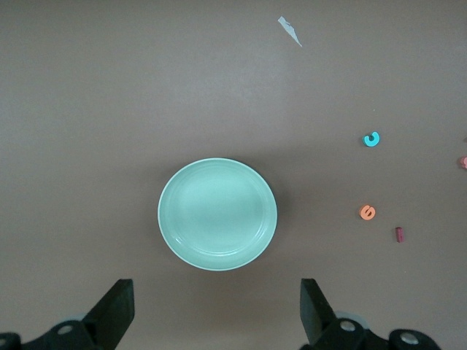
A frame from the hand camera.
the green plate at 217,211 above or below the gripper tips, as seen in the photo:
above
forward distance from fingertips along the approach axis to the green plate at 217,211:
0.324 m
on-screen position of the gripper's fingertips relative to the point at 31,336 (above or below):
above
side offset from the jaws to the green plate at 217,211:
left 0.021 m
